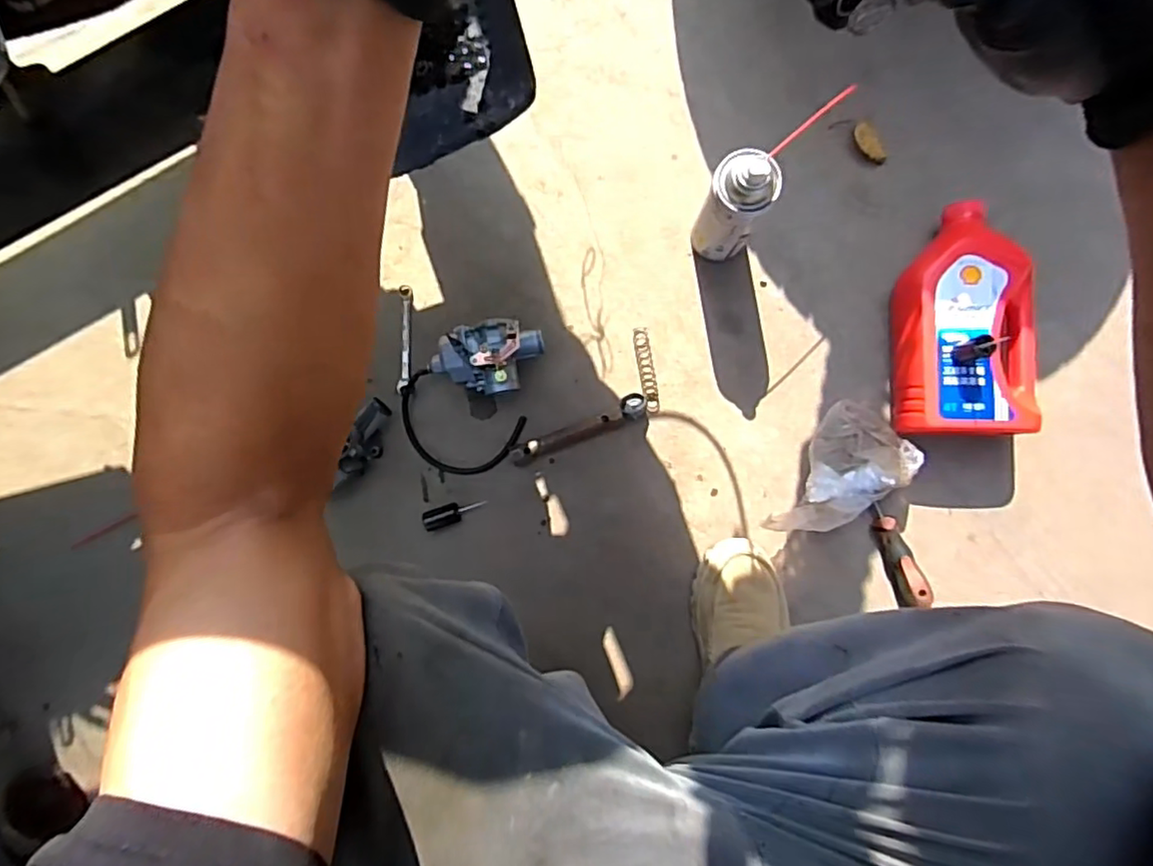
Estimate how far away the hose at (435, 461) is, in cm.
72.6
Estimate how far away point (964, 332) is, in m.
0.630
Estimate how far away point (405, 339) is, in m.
0.733
